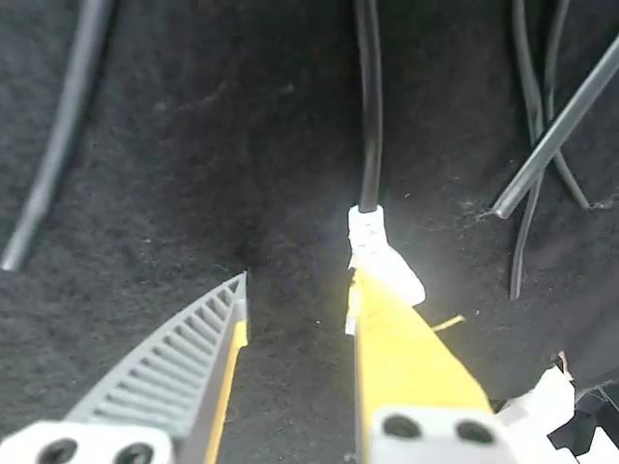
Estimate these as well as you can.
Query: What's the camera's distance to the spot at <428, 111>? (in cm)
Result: 10.2cm
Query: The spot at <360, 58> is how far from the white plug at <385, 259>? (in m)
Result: 0.059m
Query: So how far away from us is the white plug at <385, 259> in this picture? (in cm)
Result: 12.7cm
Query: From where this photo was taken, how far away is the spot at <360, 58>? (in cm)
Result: 9.0cm
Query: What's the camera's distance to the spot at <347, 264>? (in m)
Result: 0.131m
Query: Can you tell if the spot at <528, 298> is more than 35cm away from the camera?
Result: no
